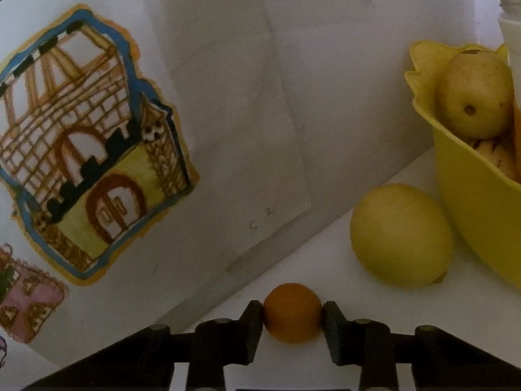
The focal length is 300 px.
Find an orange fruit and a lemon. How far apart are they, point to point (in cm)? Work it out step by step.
Orange fruit: at (292, 312), depth ~ 13.6 cm
Lemon: at (400, 235), depth ~ 14.4 cm
Difference across the image ~ 6.6 cm
Depth difference = 14.4 - 13.6 = 0.8 cm
Distance = sqrt(difference across the image**2 + depth difference**2) = sqrt(6.6**2 + 0.8**2) = 6.6 cm
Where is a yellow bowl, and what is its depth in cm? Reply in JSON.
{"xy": [508, 235], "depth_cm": 11.0}
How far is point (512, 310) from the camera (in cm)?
14.1
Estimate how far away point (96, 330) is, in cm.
13.2
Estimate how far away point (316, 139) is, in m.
0.162
